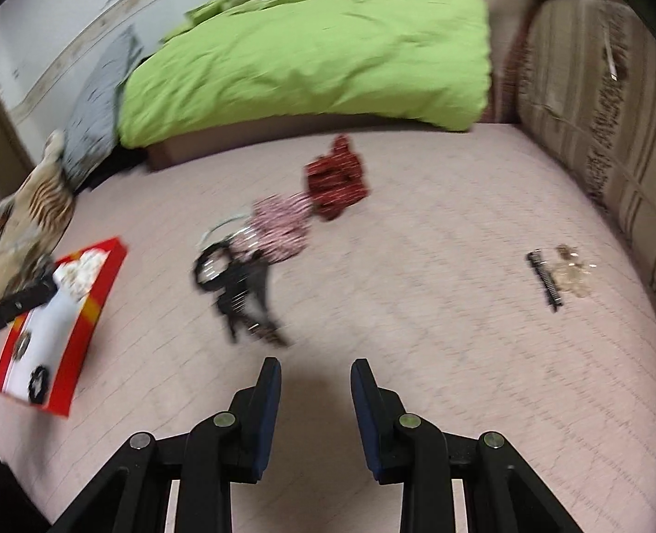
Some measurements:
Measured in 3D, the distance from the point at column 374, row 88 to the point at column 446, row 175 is 7.0 inches.
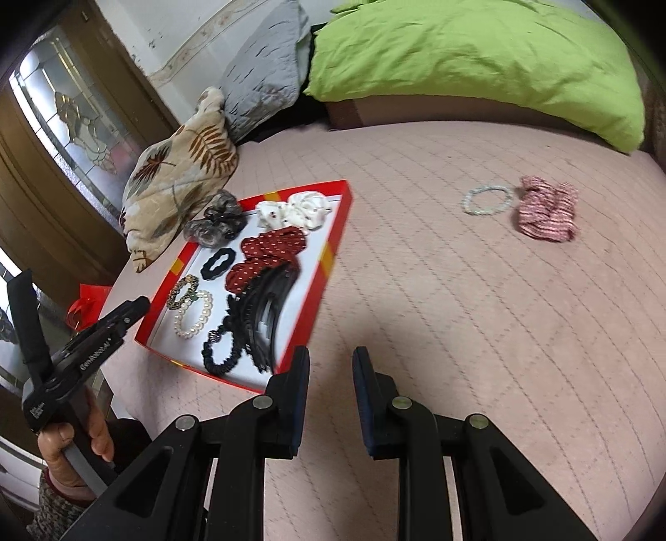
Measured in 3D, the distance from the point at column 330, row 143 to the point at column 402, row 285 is 15.7 inches.
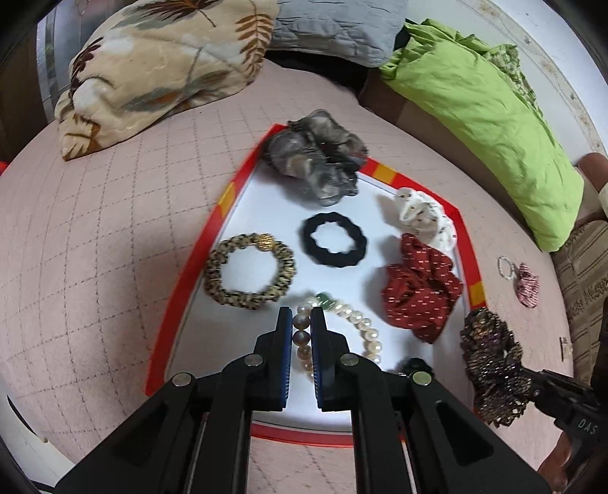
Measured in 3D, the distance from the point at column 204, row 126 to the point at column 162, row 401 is 11.5 inches.
